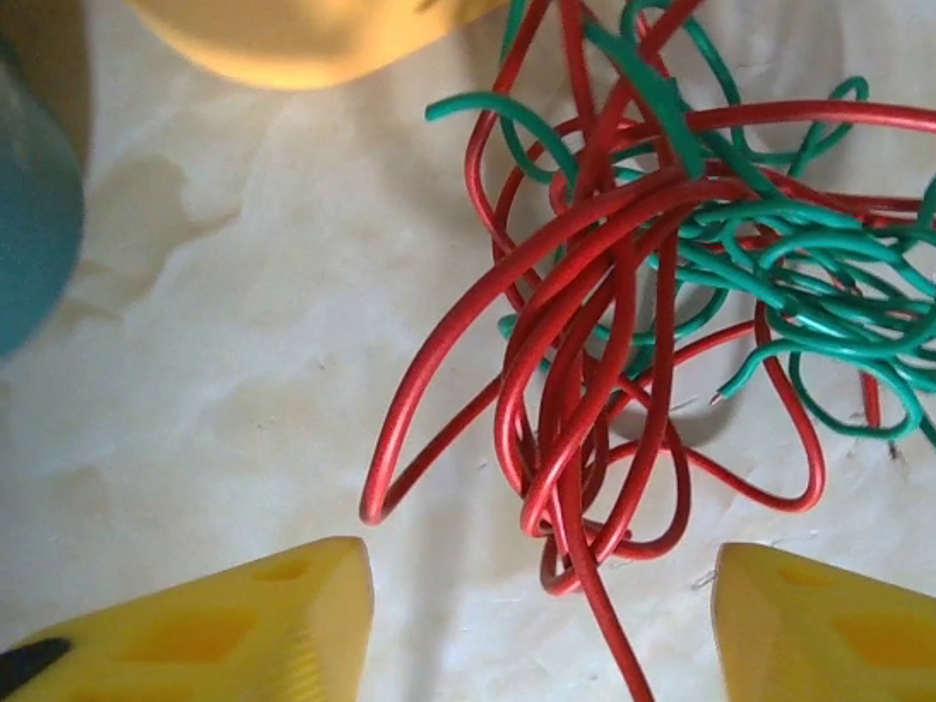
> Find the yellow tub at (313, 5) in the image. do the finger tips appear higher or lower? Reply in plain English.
In the image, the finger tips appear lower than the yellow tub at (313, 5).
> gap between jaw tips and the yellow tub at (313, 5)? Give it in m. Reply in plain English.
The distance separating the yellow tub from the fingertips is 0.101 m.
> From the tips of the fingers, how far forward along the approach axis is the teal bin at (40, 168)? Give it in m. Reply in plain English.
Counting only the direction the gripper points, the teal bin is ahead of the jaw tips by 0.067 m.
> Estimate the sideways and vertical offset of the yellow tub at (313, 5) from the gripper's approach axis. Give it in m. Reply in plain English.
Aligning the claw with the yellow tub at (313, 5) in gripper coordinates takes 0.040 m left and 0.071 m up.
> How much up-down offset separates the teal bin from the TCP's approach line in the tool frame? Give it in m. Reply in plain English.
In the wrist view, the vertical jog that puts the tool tip in line with the teal bin is 0.042 m up.
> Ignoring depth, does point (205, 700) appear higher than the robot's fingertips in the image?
No.
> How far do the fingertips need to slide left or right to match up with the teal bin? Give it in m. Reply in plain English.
The side-to-side move that centers the gripper on the teal bin is 0.103 m left.
